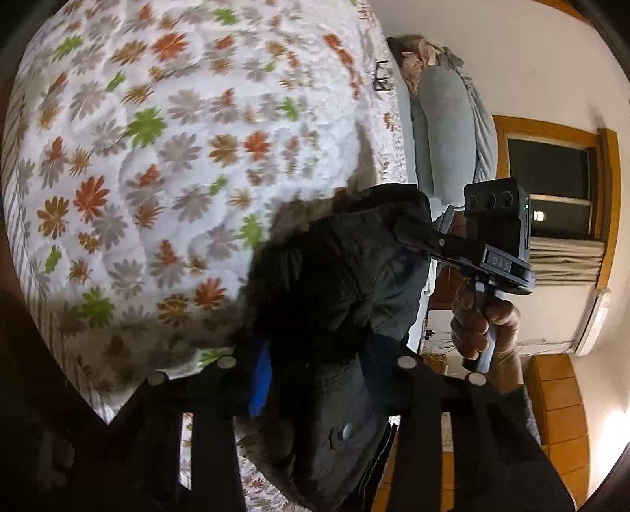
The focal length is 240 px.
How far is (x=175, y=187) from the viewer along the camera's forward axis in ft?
0.225

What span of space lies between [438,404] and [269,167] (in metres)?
0.109

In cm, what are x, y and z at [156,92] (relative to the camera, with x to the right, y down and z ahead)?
(-5.4, -5.6, 5.3)

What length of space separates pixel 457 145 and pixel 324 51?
1048 millimetres

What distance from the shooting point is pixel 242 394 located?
62mm

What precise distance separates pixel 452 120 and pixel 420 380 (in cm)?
116.6

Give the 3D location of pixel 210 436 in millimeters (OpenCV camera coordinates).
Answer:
(-27, 44, 44)

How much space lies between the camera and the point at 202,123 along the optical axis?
6.9cm

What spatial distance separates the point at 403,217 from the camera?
159 mm

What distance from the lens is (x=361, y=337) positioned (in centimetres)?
10.4

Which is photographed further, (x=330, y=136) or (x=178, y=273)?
(x=330, y=136)

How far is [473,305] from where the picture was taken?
210 millimetres

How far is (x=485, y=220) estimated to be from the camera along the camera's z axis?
0.699 feet

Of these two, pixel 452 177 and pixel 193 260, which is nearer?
pixel 193 260

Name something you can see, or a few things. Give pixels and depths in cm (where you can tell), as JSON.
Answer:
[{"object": "grey pillow", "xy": [448, 130], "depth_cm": 86.0}, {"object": "round button", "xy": [346, 430]}, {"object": "black pants", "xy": [339, 299], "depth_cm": 10.3}, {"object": "flowered quilt", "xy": [165, 165], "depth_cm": 6.4}]

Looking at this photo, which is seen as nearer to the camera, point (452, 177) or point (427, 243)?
point (427, 243)

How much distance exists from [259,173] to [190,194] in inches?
1.24

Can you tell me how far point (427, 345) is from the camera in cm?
240.8
